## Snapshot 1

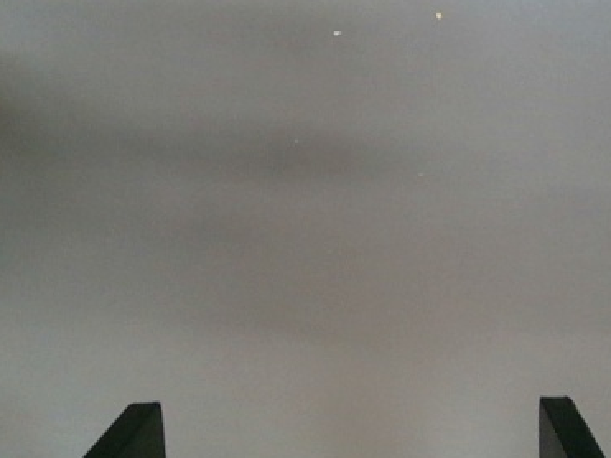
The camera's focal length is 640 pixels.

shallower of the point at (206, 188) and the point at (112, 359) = the point at (206, 188)
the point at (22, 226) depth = 63 cm
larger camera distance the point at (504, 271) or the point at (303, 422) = the point at (303, 422)
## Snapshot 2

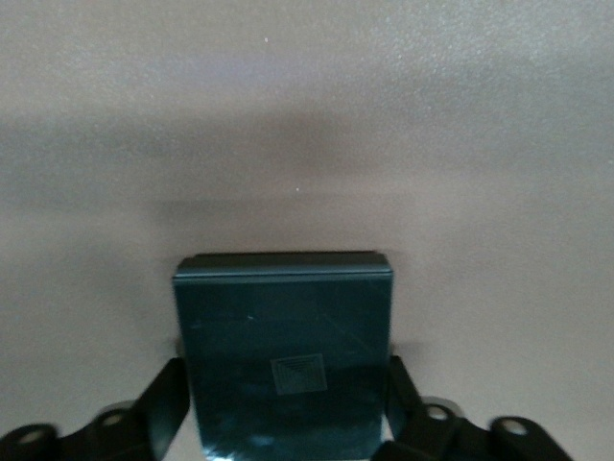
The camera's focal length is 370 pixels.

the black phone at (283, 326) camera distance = 12 cm
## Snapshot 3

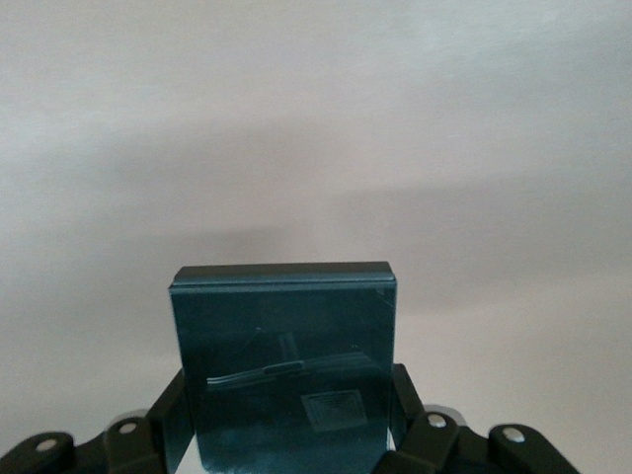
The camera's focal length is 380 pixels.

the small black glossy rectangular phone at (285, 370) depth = 13 cm
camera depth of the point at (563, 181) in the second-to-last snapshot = 13 cm
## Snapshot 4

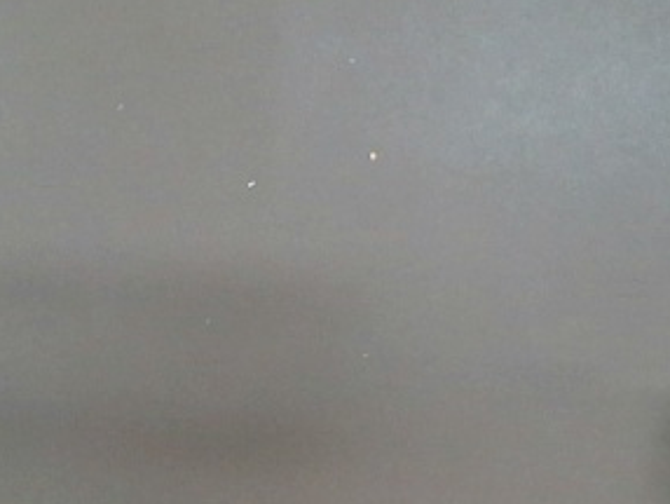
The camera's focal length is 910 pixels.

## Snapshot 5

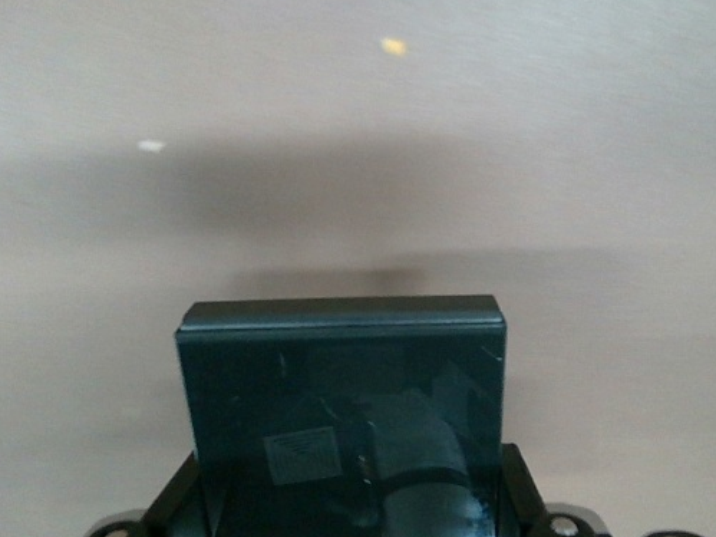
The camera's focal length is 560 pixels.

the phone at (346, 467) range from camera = 13 cm
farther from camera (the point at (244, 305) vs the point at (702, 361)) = the point at (702, 361)
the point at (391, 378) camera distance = 12 cm
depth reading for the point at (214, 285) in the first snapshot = 62 cm
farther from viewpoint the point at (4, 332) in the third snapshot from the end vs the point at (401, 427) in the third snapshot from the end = the point at (4, 332) in the third snapshot from the end
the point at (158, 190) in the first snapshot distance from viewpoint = 59 cm
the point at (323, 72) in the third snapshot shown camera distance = 21 cm
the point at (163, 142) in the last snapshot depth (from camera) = 18 cm
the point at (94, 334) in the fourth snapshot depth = 64 cm
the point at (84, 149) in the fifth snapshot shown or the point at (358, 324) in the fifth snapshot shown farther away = the point at (84, 149) in the fifth snapshot shown
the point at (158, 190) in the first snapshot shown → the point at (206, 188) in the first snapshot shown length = 4 cm
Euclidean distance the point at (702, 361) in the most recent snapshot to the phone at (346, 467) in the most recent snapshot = 13 cm
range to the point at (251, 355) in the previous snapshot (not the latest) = 63 cm
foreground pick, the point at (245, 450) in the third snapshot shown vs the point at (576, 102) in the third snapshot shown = the point at (245, 450) in the third snapshot shown
